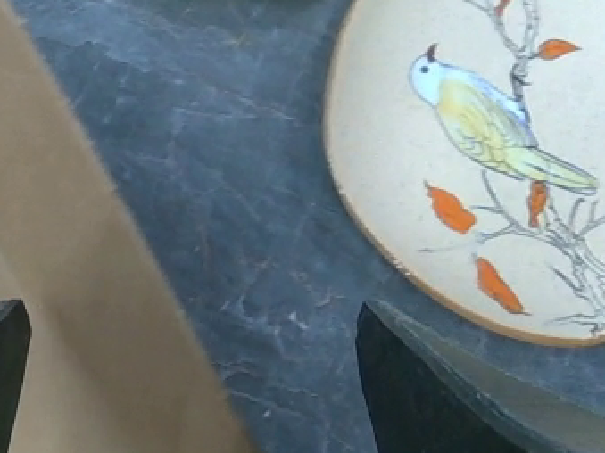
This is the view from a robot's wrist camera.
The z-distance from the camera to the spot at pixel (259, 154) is 31.2 cm.
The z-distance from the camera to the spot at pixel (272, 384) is 29.9 cm.
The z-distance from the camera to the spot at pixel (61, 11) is 29.5 cm.
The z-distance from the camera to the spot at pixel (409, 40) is 32.8 cm.
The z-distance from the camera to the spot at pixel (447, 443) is 10.1 cm.
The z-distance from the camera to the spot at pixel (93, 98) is 29.4 cm.
